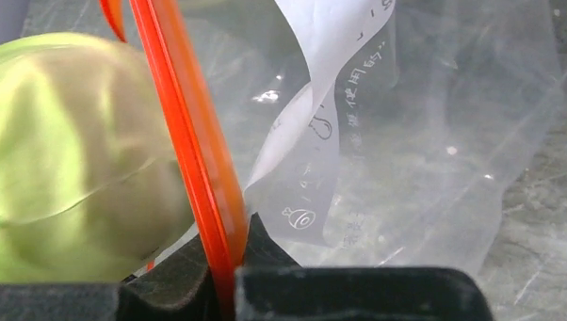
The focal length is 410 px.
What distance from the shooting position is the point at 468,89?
35.2 cm

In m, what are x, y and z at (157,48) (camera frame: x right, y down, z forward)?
(-0.028, -0.025, 0.088)

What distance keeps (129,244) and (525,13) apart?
1.182 feet

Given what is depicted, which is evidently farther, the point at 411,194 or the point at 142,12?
the point at 411,194

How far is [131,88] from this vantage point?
4.51 inches

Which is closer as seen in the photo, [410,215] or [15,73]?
[15,73]

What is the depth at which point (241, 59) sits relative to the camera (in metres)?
0.438

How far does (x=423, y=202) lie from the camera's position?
0.356 meters

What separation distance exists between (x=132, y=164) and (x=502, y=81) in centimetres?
32.7

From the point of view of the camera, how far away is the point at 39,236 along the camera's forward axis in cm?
10.0

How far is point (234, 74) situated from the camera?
0.440 meters

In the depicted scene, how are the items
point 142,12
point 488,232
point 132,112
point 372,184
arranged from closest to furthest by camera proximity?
point 142,12 < point 132,112 < point 488,232 < point 372,184

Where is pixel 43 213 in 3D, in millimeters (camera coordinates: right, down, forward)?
(-61, 13, 99)

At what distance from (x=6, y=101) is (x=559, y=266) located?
36.3cm

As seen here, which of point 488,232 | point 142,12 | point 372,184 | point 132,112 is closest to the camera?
point 142,12

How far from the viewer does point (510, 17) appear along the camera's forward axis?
346mm

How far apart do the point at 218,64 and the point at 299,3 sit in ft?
0.993

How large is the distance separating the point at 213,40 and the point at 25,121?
37.9cm

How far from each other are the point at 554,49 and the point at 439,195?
0.467 feet

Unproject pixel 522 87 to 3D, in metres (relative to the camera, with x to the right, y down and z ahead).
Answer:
(0.189, -0.058, 0.338)

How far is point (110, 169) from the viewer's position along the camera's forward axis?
105 millimetres

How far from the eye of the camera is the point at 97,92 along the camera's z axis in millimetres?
107
